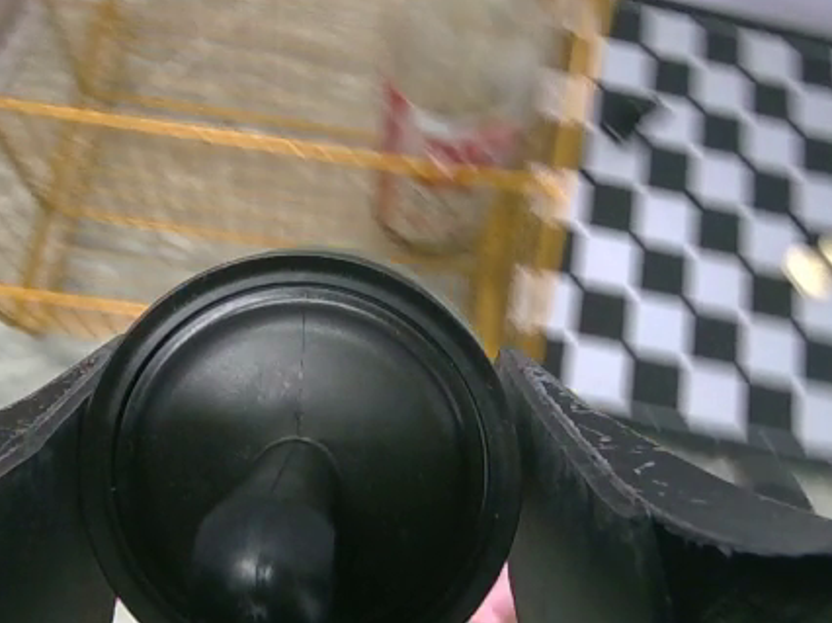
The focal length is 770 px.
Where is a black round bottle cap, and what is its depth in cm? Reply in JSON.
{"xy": [301, 450], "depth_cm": 10.5}
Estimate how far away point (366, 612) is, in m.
0.105
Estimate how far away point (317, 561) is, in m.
0.078
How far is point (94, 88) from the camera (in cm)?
49.2
